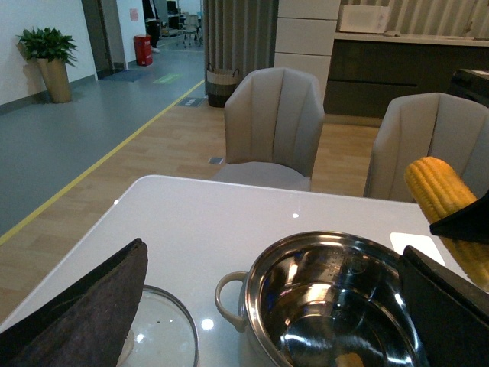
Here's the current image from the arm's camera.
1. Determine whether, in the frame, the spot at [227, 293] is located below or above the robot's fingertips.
below
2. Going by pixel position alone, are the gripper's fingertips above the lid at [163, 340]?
yes
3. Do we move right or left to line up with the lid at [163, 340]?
left
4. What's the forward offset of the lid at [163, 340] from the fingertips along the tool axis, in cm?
about 19.5 centimeters
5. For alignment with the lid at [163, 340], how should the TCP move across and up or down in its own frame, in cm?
12.5 centimeters to the left, 34.5 centimeters down
